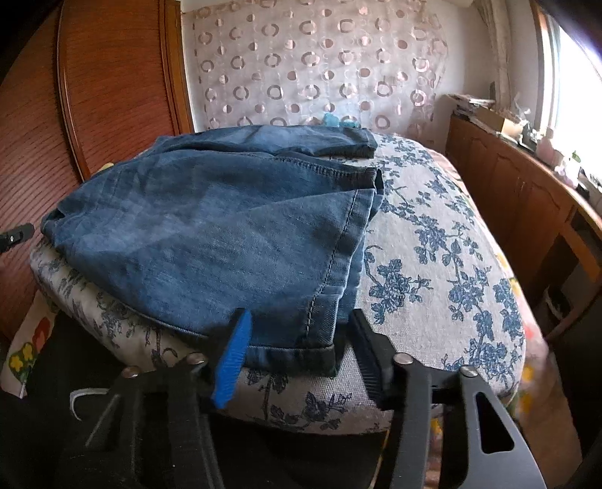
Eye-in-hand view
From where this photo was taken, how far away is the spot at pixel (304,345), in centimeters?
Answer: 11.0 cm.
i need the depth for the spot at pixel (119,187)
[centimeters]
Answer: I'd say 26.3 cm.
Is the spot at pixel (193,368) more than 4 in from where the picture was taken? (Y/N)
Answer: N
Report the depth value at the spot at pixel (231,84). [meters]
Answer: About 1.625 m.
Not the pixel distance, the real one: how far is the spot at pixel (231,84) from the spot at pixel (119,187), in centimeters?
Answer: Looks like 201.0 cm.
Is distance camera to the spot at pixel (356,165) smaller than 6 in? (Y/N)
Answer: N
